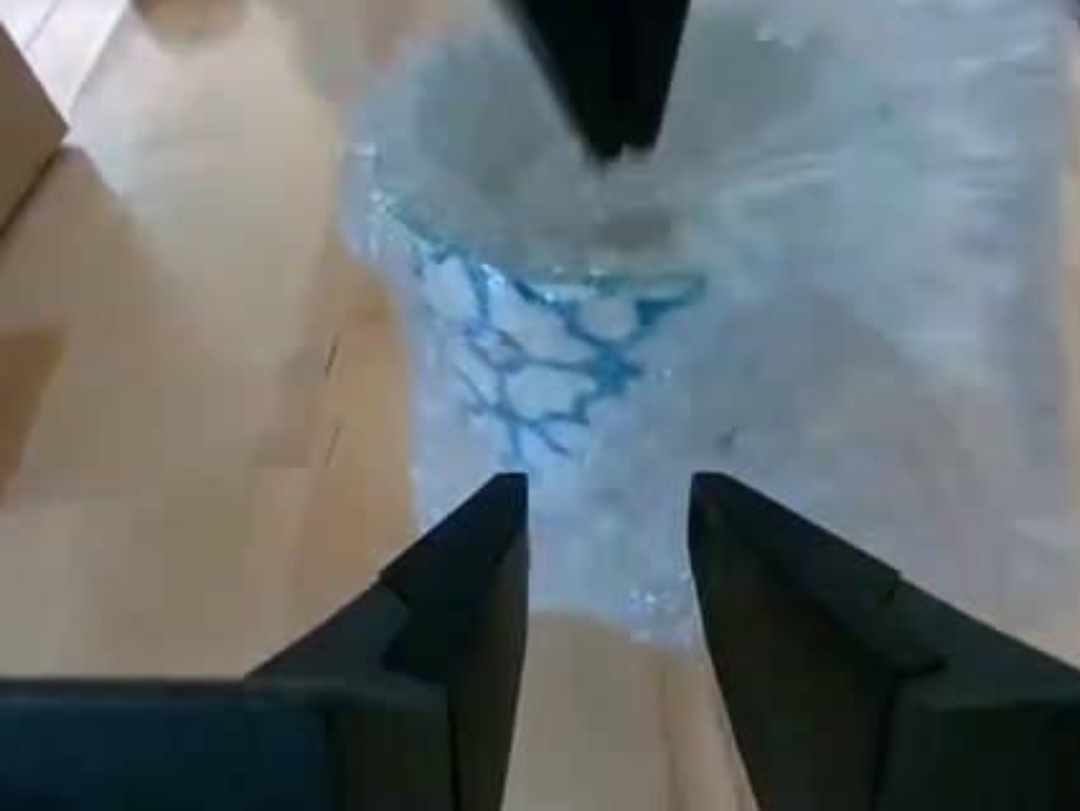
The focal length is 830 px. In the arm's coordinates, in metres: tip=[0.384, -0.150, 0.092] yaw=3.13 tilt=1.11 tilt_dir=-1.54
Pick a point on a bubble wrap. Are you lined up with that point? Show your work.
Bubble wrap: pixel (621, 367)
Going straight down, the gripper lands at: (616, 746)
Offset right in the picture ≈ 0.004 m
Offset up in the picture ≈ 0.031 m
Picture right, in the arm's axes = (cos(yaw), sin(yaw)) = (cos(3.13), sin(3.13)) = (-1.000, 0.012)
Picture up, in the arm's axes = (-sin(yaw), cos(yaw)) = (-0.012, -1.000)
Move = offset right × picture right + offset up × picture up = 0.004 × (-1.000, 0.012) + 0.031 × (-0.012, -1.000) = (-0.004, -0.031) m
Target = tip + move = (0.384, -0.150) + (-0.004, -0.031) = (0.380, -0.181) m
Length of the move = √((-0.004)² + (-0.031)²) = 0.031 m
Lined up (within 0.02 m)? 0.031 ≥ 0.02, so no
